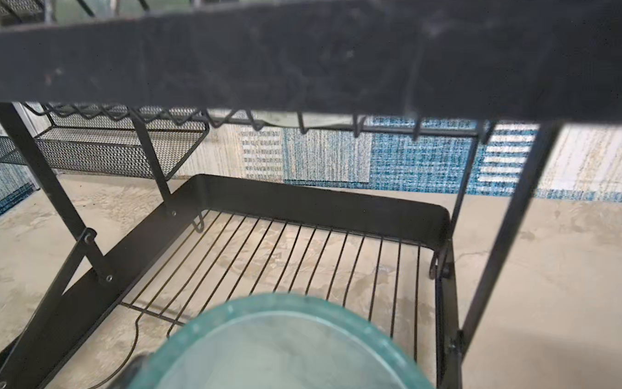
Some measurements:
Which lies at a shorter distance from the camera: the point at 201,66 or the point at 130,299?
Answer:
point at 201,66
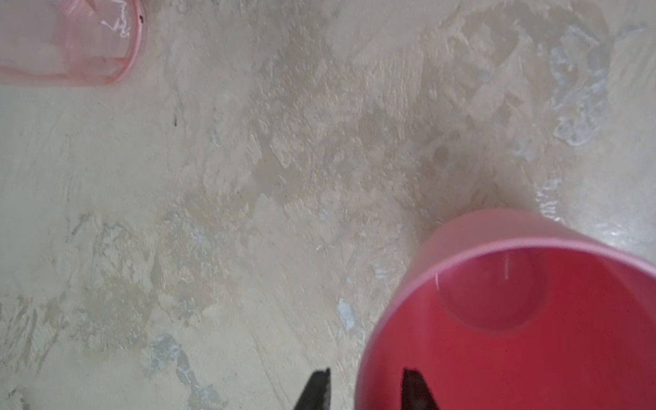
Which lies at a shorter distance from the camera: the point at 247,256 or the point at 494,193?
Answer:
point at 494,193
